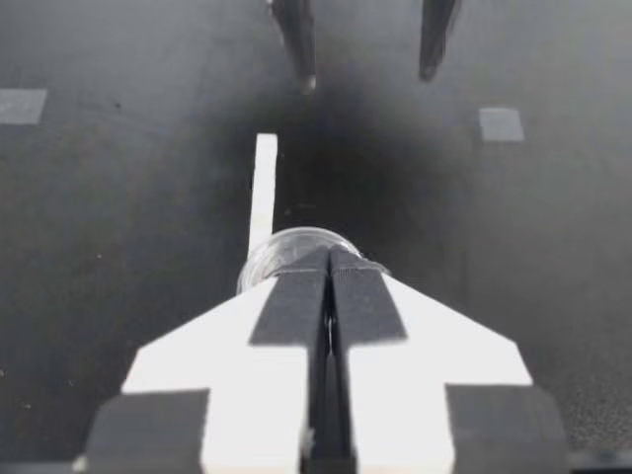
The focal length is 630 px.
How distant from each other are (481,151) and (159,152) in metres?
0.140

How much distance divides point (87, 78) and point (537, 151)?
20.6 cm

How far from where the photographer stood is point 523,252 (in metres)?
0.258

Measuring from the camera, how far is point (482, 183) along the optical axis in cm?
27.2

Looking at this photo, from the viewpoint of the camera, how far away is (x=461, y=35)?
310 millimetres

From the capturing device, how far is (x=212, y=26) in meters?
0.305

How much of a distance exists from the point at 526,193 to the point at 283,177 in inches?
4.10

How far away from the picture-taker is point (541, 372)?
0.235 m

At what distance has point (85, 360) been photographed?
228 mm

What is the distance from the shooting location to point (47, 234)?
0.251 metres

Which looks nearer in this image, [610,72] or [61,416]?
[61,416]

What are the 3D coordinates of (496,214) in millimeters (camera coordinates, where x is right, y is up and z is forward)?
(67, 8, 265)

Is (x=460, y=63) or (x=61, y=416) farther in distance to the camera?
(x=460, y=63)

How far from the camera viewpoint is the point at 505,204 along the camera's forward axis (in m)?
0.267

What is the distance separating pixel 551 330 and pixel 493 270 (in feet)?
0.105

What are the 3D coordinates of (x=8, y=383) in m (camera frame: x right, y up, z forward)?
(-0.116, -0.054, 0.224)
